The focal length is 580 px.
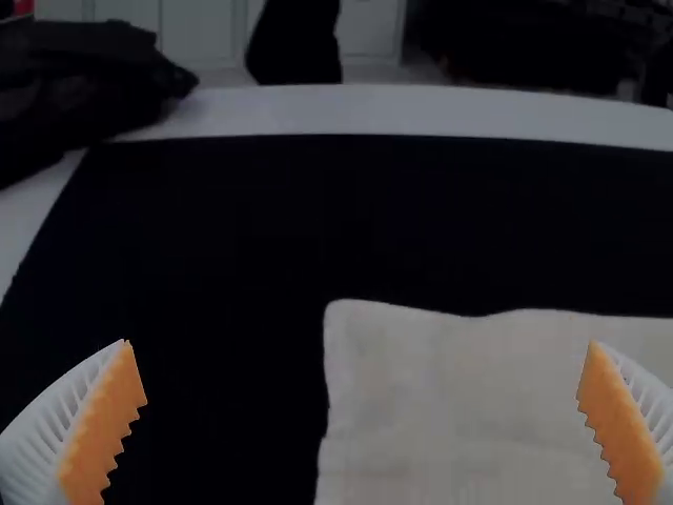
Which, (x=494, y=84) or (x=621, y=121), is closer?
(x=621, y=121)

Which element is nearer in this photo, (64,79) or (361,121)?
(64,79)

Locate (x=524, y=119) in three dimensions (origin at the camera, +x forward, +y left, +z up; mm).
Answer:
(922, -265, 242)

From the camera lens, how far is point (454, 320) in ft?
1.594

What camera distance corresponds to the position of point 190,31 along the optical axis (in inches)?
122.89

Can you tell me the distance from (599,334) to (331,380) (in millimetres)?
245

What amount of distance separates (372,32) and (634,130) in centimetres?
263.0

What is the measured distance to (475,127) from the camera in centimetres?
86.7

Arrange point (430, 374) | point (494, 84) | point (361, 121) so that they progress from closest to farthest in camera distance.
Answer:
point (430, 374) → point (361, 121) → point (494, 84)

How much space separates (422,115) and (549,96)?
0.333 meters

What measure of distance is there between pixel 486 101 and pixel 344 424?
0.747m

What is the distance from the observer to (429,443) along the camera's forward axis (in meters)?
0.380

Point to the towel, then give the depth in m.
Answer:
(452, 411), 0.404 m

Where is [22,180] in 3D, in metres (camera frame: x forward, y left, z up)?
(0.689, 0.499, 0.119)

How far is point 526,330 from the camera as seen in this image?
1.572ft

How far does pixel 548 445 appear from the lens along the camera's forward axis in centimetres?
38.1

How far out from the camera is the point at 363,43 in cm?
332.5

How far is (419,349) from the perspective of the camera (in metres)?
0.454
